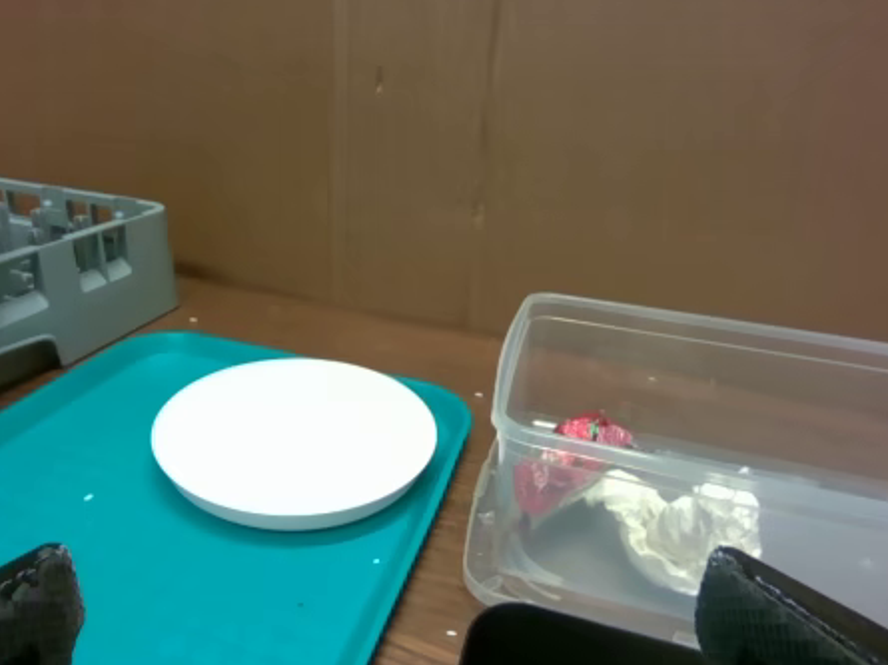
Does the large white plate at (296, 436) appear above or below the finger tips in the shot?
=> Above.
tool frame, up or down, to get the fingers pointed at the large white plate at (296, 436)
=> Down.
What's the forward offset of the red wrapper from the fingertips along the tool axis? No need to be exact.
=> 0.18 m.
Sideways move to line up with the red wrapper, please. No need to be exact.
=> 0.08 m to the right.
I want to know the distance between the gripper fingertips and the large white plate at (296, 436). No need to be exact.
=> 0.36 m.
